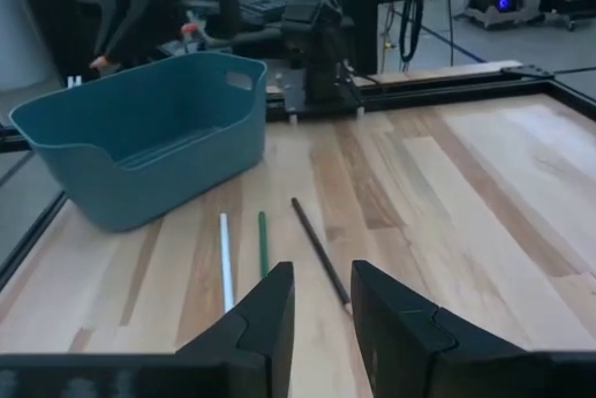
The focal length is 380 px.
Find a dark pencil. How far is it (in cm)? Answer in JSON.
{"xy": [325, 261], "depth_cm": 34.9}
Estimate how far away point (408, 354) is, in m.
0.067
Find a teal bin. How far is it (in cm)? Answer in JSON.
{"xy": [145, 134], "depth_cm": 54.7}
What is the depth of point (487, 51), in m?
3.648
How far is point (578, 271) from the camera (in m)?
0.318
